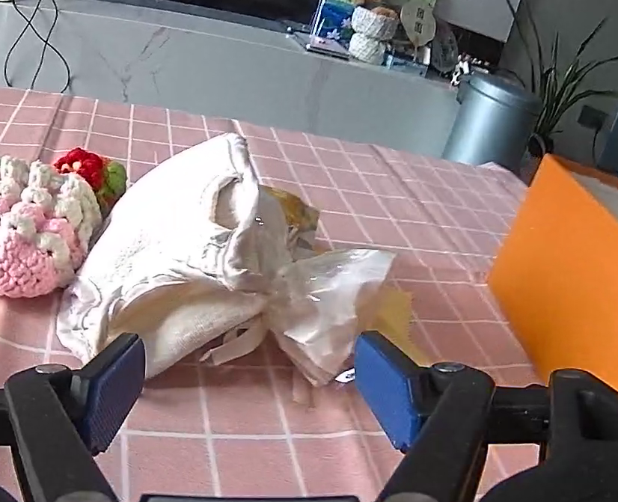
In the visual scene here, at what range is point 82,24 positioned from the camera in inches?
51.37

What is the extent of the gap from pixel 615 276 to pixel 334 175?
30.2 centimetres

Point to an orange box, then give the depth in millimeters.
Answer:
(598,288), 311 millimeters

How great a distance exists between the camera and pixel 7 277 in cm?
25.3

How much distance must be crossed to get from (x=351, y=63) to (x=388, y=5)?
0.29m

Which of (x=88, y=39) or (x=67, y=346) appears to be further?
(x=88, y=39)

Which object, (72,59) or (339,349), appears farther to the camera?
(72,59)

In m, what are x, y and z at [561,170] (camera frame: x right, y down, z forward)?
(0.180, -0.054, 0.365)

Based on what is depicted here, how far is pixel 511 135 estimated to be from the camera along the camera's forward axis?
1559 millimetres

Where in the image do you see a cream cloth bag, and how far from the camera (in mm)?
[171, 254], 243 mm

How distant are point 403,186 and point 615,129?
7.168ft

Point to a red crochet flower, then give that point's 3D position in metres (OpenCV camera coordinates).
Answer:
(85, 164), at (-0.138, -0.052, 0.323)

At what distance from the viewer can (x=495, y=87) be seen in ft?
4.96

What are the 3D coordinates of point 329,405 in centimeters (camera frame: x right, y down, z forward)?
(1.1, 7.9, 28.0)

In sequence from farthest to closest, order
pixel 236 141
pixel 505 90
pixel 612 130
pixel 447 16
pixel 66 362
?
pixel 612 130 > pixel 447 16 > pixel 505 90 > pixel 236 141 > pixel 66 362

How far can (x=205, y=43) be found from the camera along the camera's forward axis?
4.669ft

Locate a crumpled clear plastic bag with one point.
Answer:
(332,292)

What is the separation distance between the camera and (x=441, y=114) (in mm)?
1726

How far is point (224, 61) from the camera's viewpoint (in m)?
1.47

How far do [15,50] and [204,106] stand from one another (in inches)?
22.17

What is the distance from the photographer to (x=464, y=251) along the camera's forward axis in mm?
479
